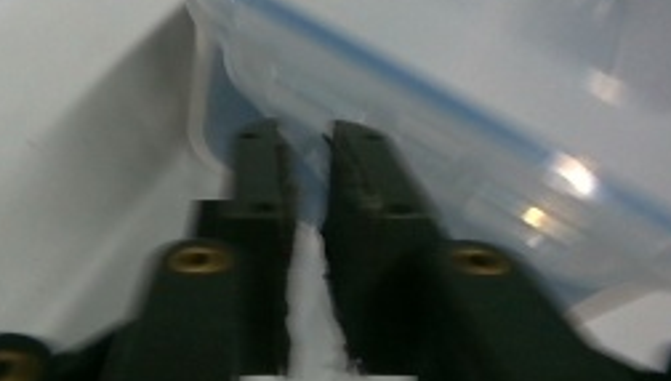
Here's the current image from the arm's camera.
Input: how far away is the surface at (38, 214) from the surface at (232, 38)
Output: Somewhere around 7.4 centimeters.
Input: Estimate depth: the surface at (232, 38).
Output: 10.6 centimeters or so.
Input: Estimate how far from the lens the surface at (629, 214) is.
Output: The depth is 10.0 centimeters.
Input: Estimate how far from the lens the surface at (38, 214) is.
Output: Depth: 14.0 centimeters.
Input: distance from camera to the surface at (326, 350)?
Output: About 14.3 centimeters.
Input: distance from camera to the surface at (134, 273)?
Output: I'd say 13.9 centimeters.
